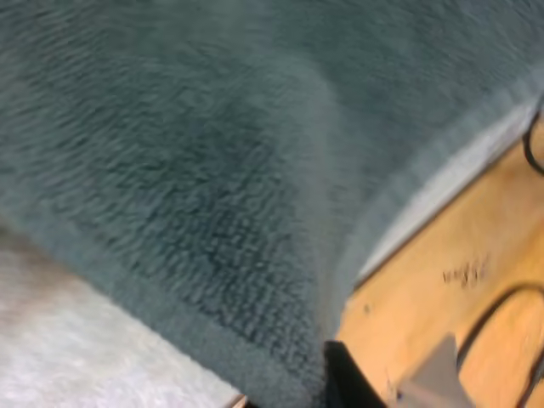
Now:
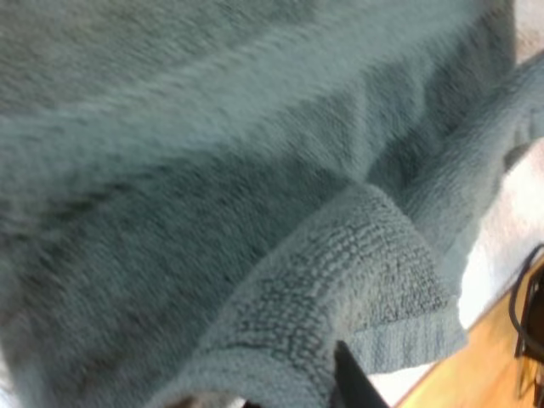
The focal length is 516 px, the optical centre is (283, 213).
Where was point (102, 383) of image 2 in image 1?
out of view
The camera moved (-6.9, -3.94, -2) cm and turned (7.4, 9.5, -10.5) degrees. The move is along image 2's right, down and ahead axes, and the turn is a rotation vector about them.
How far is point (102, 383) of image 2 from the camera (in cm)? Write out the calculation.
Match in image 1: out of view, so can't triangulate
Estimated depth: about 11.3 cm
